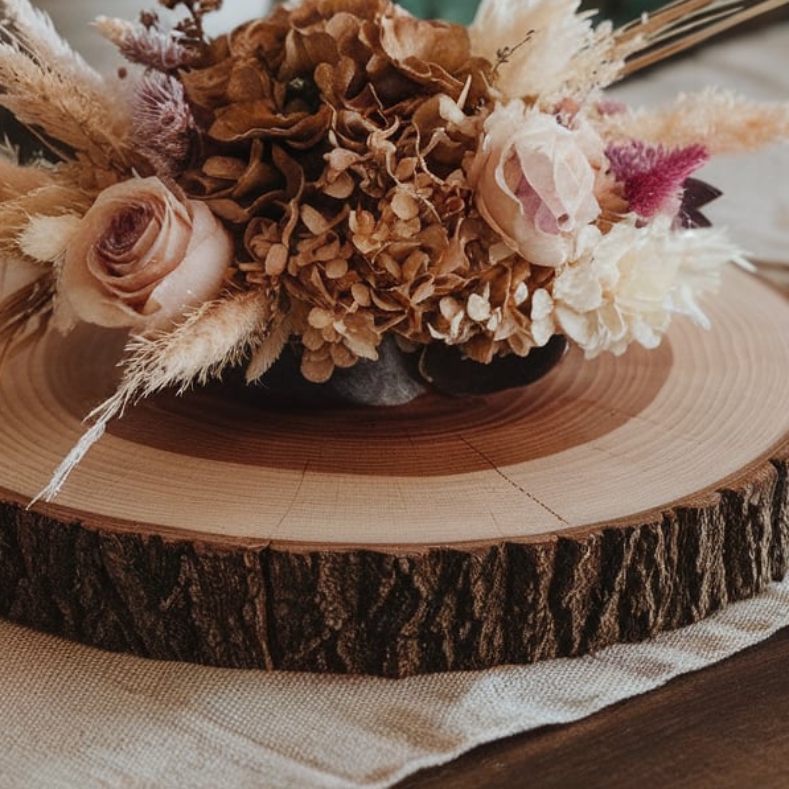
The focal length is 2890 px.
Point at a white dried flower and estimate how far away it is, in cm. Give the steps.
Position in the image: (631, 284)
Edge pixels: (534, 323), (734, 245)
Apparent size = √((734 − 534)² + (323 − 245)²) = 215 px
Physical size ≈ 6.0 cm
Distance = focal length × physical size ÷ apparent size = 2890 × 6.0 ÷ 215 = 80.7 cm
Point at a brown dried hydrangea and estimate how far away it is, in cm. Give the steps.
Position in the image: (356, 177)
Edge pixels: (272, 15), (480, 357)
Apparent size = √((480 − 272)² + (357 − 15)²) = 400 px
Physical size ≈ 11.3 cm
Distance = focal length × physical size ÷ apparent size = 2890 × 11.3 ÷ 400 = 81.6 cm
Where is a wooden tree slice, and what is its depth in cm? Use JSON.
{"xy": [366, 496], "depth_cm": 81.6}
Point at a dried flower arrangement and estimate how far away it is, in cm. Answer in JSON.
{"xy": [321, 181], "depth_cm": 80.8}
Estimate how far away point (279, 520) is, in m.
0.803
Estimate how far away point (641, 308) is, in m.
0.812
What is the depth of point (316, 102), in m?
0.823
